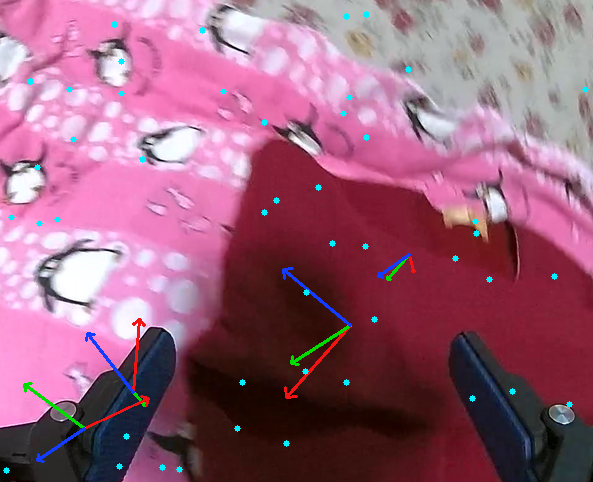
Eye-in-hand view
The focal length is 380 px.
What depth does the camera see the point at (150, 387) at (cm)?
9.3
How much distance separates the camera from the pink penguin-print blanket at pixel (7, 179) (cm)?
21.5
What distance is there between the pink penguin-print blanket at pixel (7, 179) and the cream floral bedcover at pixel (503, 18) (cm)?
45.4
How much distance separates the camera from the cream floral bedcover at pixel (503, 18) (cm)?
29.0
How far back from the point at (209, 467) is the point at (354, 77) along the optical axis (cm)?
14.8
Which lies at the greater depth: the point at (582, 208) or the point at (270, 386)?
point at (582, 208)
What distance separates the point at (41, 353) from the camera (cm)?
14.8
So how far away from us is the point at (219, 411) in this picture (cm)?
15.4
